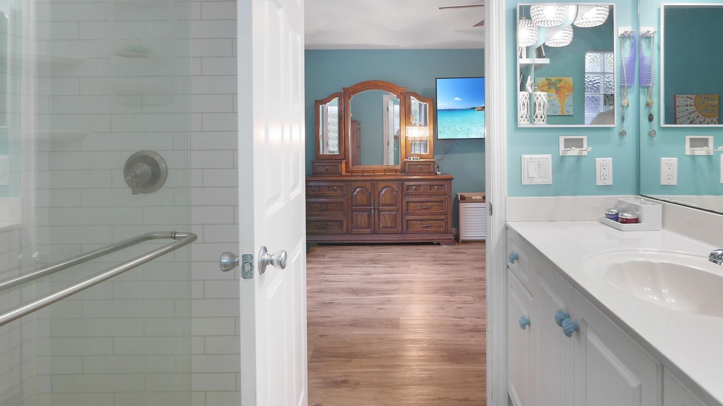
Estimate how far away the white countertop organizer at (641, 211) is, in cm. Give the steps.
Opposite edges: (599, 219), (662, 218)
Real size ≈ 24.7 cm
Size in the image = √((662 − 599)² + (219 − 218)²) = 63 px
Focal length ≈ 420 px
Depth = focal length × real size / size in the image = 420 × 24.7 / 63 = 164.7 cm
